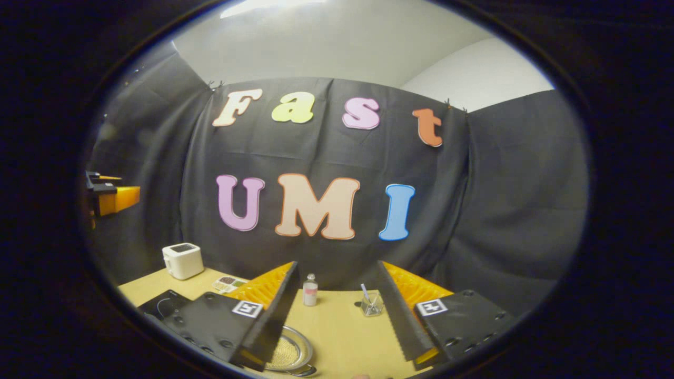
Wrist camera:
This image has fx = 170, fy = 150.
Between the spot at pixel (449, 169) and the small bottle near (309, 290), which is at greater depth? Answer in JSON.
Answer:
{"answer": "spot at pixel (449, 169)"}
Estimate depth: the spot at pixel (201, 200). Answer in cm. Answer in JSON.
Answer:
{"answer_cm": 73.2}
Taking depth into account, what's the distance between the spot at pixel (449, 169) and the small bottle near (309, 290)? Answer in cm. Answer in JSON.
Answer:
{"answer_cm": 97.6}
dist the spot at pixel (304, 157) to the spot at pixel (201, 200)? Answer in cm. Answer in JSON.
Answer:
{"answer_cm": 64.7}
